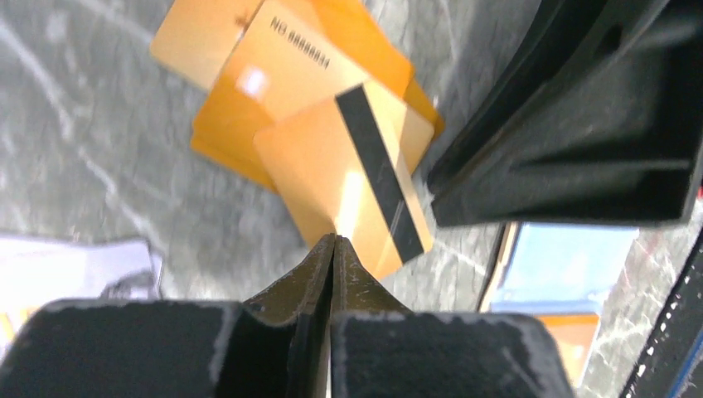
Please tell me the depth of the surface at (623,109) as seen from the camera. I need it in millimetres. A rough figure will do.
Roughly 110mm.

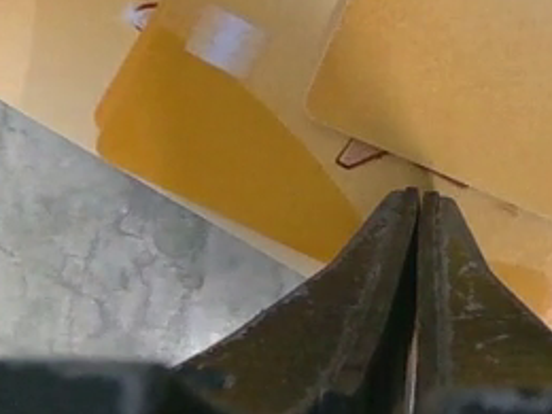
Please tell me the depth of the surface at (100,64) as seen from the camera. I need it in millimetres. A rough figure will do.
Roughly 150mm.

